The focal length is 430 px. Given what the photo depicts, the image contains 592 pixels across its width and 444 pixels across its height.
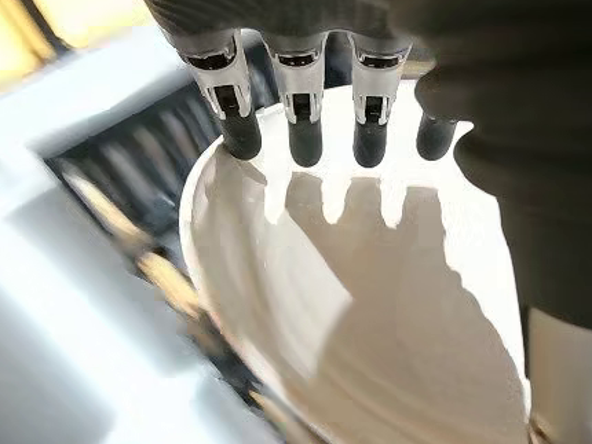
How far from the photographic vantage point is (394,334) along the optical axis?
0.470 feet

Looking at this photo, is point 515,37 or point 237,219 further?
point 237,219

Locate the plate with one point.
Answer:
[350, 347]

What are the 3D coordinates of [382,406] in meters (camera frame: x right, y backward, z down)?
(0.024, -0.117, 0.052)

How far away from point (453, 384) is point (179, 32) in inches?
4.71

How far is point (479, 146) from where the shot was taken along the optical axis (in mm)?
60

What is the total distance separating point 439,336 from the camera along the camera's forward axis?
0.466 ft

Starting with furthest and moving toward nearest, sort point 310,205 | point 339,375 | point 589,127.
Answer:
point 310,205
point 339,375
point 589,127

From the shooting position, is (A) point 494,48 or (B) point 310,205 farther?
(B) point 310,205

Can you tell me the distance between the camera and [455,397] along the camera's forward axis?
0.389 ft

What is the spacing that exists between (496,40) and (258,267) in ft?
0.372

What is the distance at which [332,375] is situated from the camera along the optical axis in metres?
0.127

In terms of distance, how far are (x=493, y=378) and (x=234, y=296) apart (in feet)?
0.278

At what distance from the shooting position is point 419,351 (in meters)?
0.137

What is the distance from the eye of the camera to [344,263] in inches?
6.55

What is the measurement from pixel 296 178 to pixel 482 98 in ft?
0.416

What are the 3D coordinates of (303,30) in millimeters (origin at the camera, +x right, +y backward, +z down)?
(2, -94, -40)

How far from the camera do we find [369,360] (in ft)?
0.434
